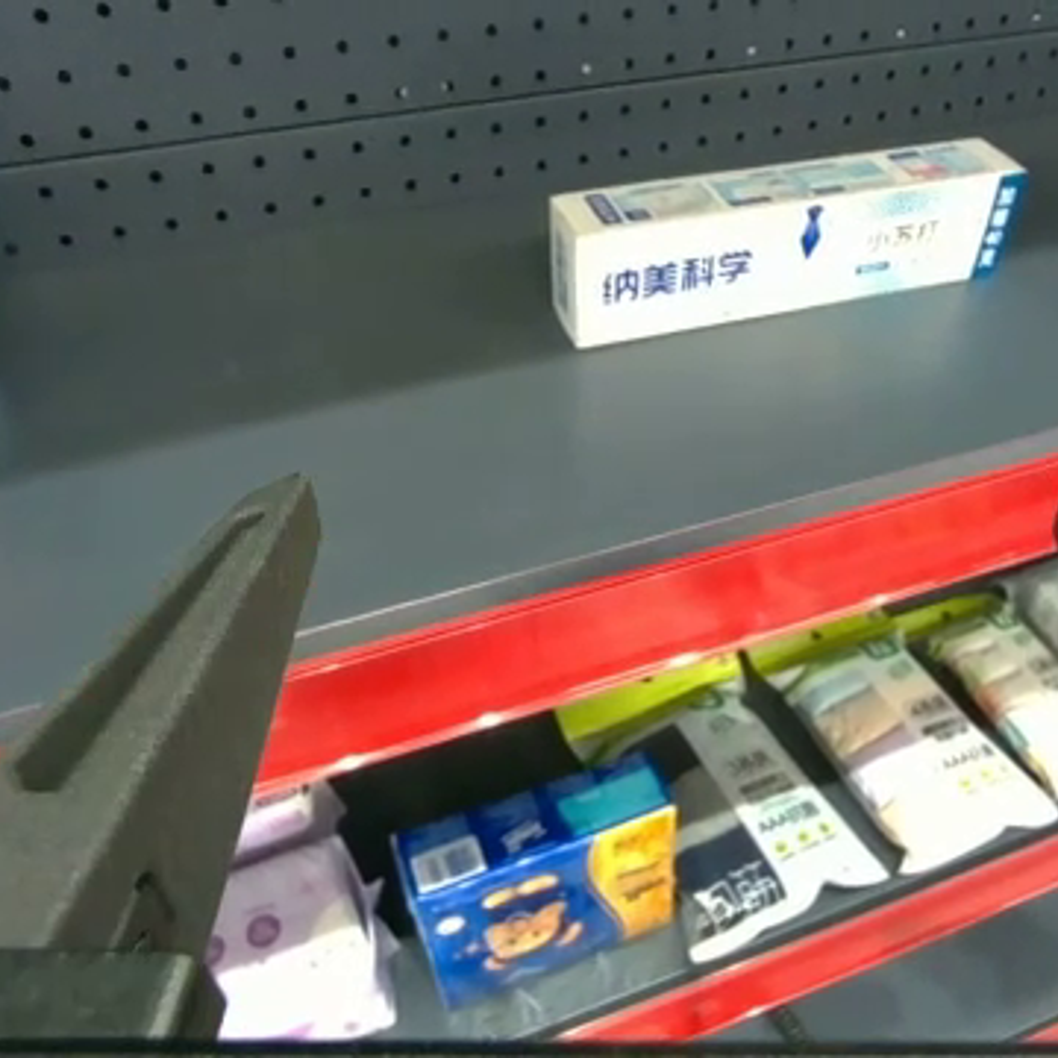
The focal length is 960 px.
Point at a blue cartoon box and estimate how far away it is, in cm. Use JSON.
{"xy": [536, 871], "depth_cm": 55.6}
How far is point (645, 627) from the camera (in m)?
0.340
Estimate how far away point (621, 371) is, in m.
0.419
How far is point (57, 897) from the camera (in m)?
0.069
